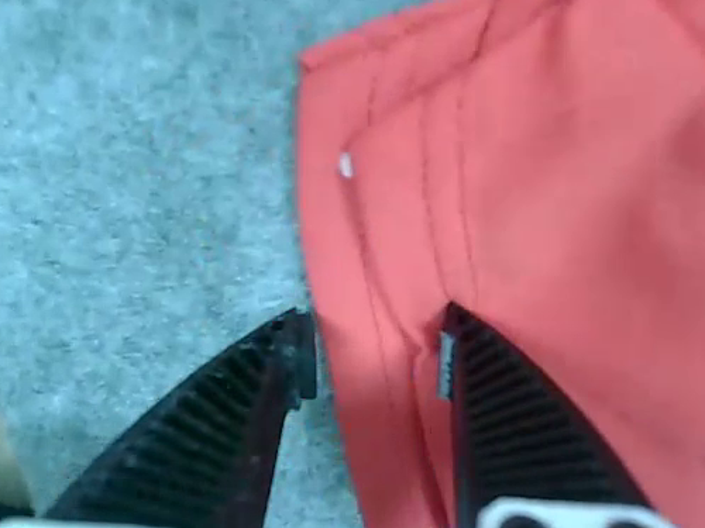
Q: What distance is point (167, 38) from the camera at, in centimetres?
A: 10.0 centimetres
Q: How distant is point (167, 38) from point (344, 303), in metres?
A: 0.055 metres
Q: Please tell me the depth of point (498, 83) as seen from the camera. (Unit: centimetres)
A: 10.1 centimetres
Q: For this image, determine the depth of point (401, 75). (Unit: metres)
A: 0.101 metres
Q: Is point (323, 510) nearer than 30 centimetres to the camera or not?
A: yep
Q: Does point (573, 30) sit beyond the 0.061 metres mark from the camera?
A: yep
